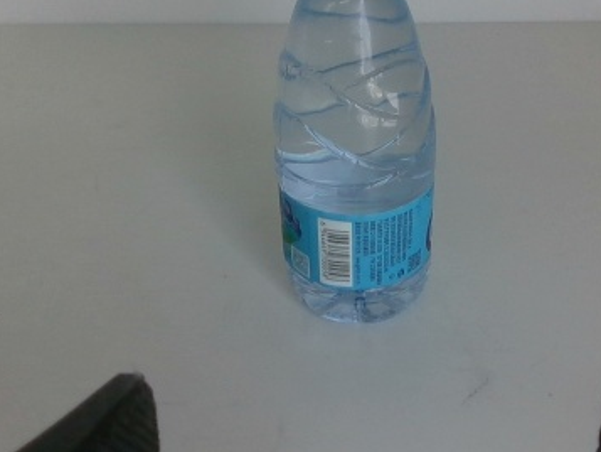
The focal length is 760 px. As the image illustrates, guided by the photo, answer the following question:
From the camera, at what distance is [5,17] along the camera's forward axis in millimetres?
633

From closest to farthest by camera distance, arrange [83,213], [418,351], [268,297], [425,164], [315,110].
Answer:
[315,110] → [425,164] → [418,351] → [268,297] → [83,213]

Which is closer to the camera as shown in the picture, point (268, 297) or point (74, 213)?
point (268, 297)

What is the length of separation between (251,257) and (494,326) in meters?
0.12

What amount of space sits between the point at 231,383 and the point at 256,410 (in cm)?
1.8

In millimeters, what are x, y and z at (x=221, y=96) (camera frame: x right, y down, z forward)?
(-54, -88, 520)

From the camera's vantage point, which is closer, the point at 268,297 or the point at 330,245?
the point at 330,245

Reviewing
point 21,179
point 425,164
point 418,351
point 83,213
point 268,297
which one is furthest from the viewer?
point 21,179

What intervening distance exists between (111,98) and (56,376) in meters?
0.26

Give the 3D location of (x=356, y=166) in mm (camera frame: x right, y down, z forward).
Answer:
(20, -22, 278)

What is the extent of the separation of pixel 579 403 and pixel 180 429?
0.15m

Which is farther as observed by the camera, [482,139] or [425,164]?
[482,139]

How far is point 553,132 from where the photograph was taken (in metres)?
0.46

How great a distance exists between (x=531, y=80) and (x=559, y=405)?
0.30 metres

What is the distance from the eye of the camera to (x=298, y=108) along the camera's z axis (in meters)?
0.27

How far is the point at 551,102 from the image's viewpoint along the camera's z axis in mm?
500

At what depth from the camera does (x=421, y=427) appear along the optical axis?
28.3 cm

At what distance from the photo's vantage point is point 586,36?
0.59 m

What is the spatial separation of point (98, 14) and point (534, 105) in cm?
35.6

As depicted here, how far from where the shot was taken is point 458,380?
0.989 feet

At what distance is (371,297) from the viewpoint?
0.31 meters

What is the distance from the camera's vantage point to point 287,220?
1.009 feet

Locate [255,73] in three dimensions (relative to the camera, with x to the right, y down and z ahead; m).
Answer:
(-0.033, -0.110, 0.550)
